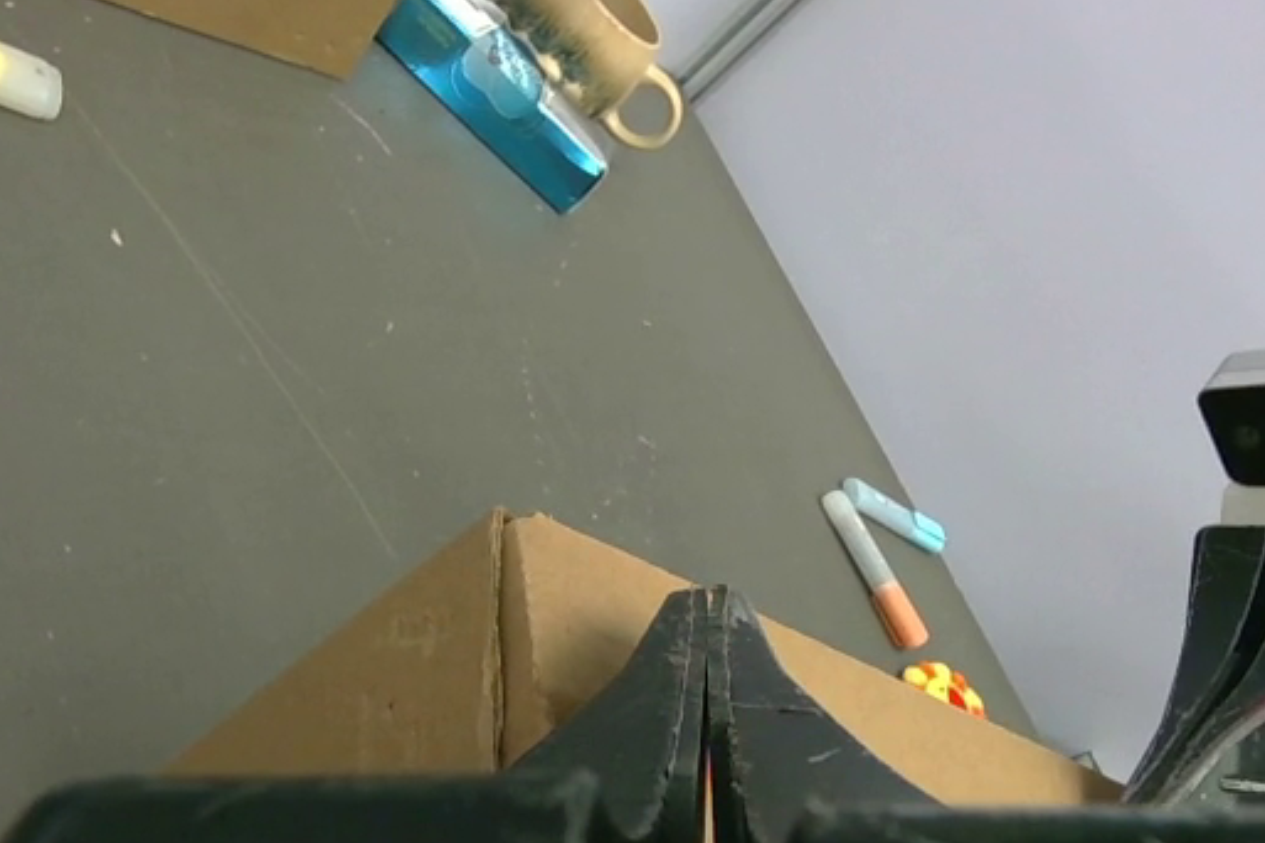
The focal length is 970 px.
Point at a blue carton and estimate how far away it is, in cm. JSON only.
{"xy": [450, 38], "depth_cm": 54.5}
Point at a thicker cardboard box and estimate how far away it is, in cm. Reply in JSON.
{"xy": [516, 624], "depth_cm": 14.0}
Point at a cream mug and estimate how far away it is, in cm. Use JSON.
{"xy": [570, 1], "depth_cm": 57.7}
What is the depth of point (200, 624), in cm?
29.7
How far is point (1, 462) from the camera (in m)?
0.276
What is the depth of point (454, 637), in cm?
14.4
